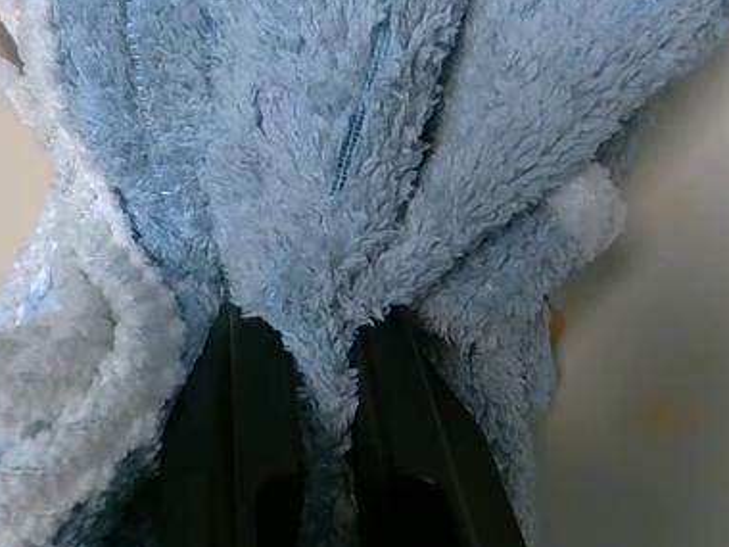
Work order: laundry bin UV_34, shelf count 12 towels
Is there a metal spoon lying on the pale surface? No, there is no spoon in view.
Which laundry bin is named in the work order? Bin UV_34
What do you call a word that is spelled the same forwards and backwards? It is called a palindrome.
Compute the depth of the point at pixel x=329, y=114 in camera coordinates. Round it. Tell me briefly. Somewhere near 4 inches.
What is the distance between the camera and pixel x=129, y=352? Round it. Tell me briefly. Roughly 4 inches from the viewpoint.
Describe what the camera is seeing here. A fluffy light blue cloth fills most of the view, bunched up where dark gripper fingers meet it at the bottom. Thick whitish fuzzy material is on the left, and a small white fuzzy tuft sticks out on the right. Behind it is a pale, blurry surface with a couple of faint yellowish spots.
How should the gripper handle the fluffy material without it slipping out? Pinch a thick fold of it firmly and lift slowly so that it doesn't slide free or snag.
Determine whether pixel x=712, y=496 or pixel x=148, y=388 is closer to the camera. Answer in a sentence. I'd say pixel x=148, y=388.
